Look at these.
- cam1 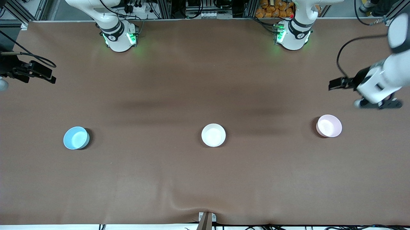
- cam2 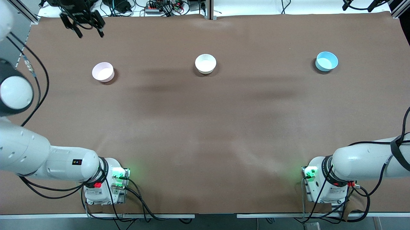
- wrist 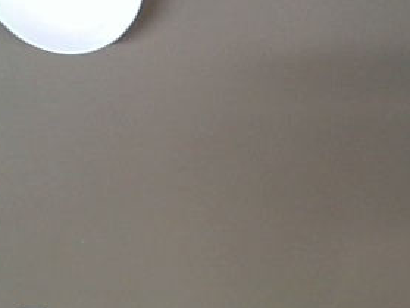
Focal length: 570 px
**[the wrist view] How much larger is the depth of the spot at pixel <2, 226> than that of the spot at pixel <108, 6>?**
approximately 11.5 cm

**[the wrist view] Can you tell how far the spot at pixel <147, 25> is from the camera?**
approximately 47.2 cm

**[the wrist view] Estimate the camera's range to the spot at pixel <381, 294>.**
approximately 57.5 cm

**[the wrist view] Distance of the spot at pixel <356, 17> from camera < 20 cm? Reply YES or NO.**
NO

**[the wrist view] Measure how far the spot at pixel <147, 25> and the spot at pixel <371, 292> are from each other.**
approximately 34.6 cm

